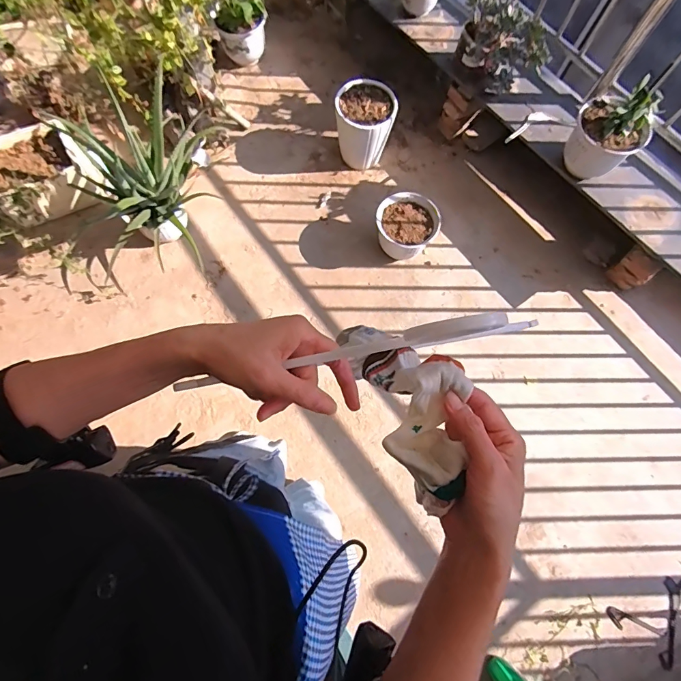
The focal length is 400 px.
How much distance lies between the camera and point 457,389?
323mm

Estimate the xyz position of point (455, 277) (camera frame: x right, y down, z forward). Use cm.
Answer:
(46.5, -25.5, 161.1)

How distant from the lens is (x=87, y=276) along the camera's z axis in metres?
1.562

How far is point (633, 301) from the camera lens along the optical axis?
166.3 cm

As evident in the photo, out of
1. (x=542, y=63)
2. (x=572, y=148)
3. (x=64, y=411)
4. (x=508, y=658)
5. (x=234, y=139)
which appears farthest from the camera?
(x=234, y=139)

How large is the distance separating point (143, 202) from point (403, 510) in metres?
1.442

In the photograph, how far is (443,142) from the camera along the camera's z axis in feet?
5.893

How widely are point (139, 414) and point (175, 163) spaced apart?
0.928 meters

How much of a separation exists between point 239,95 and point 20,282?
4.228 feet

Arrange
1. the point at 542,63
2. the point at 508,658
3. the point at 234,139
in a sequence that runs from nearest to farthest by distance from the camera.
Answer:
the point at 508,658
the point at 542,63
the point at 234,139

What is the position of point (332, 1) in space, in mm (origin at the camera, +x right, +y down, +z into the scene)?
(-40, -1719, 2027)

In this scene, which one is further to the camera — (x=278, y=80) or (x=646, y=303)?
(x=278, y=80)

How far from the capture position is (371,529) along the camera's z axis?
1.316 metres

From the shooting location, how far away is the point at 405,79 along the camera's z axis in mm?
1941

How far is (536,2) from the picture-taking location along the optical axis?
1.632m

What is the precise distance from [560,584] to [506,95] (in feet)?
5.787

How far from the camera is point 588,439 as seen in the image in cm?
141.8

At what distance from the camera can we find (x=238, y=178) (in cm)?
179.0

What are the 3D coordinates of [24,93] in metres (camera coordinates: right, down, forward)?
(-1.452, -1.138, 1.830)

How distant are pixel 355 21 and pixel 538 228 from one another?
1328mm

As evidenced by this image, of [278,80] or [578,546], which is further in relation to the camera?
[278,80]

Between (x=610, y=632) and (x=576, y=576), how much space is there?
0.172 m
